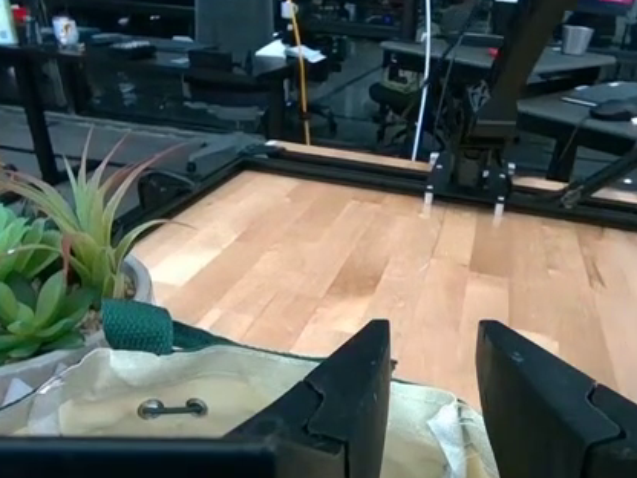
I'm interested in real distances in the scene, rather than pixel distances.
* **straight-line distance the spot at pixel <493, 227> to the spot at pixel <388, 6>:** 2791 mm
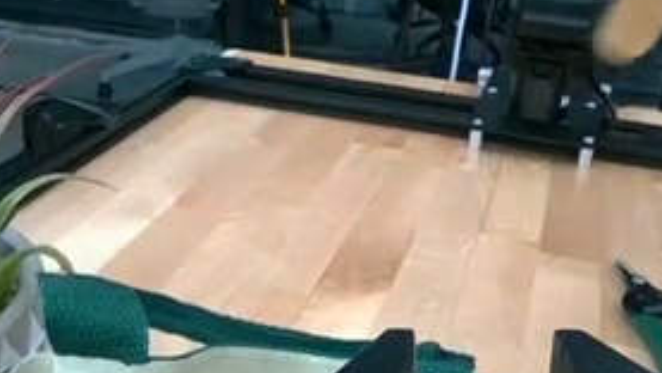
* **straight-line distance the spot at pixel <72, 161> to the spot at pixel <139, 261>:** 170 mm
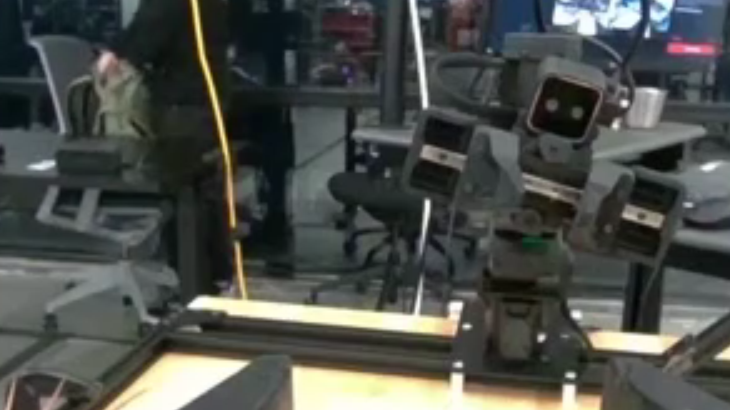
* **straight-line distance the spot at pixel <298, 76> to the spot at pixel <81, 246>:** 1230 mm
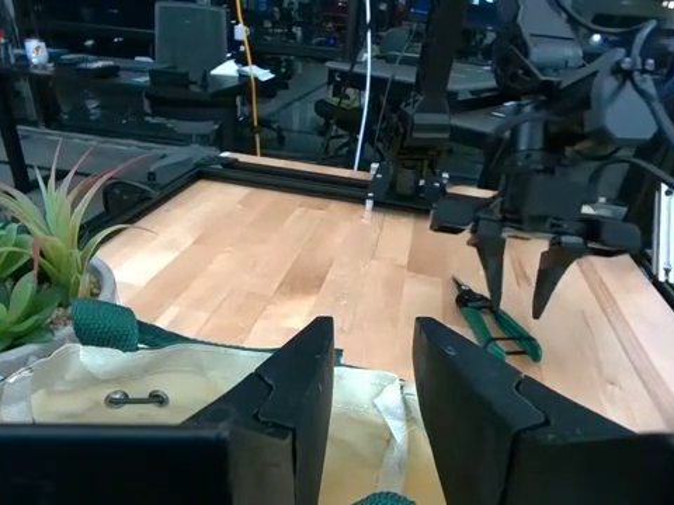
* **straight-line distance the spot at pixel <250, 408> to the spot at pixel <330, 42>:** 3380 mm
